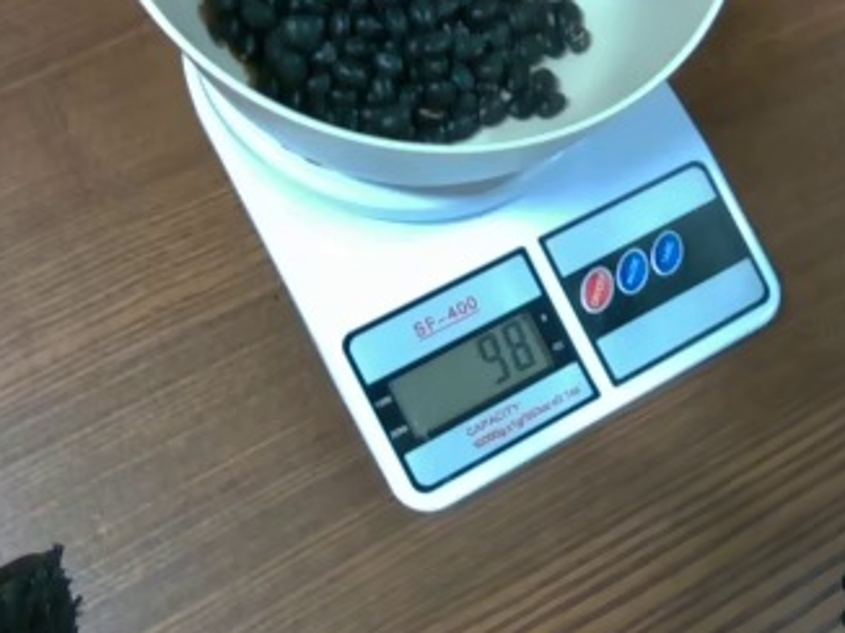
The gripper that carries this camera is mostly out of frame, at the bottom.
**Question:** how far till the fingertips are even with the scale at (x=514, y=297)
Tell me briefly.
**Answer:** The scale at (x=514, y=297): 180 millimetres.

**Question:** Distance of the display at (x=501, y=356) from the lens? Tell me briefly.
**Answer:** Maybe 273 millimetres.

**Question:** what's the side-to-side gap from the fingers to the scale at (x=514, y=297)
Tell me briefly.
**Answer:** Maybe 10 millimetres to the right.

**Question:** Lateral offset, tool tip to the display at (x=501, y=356)? Tell me briefly.
**Answer:** I'd say 5 millimetres to the right.

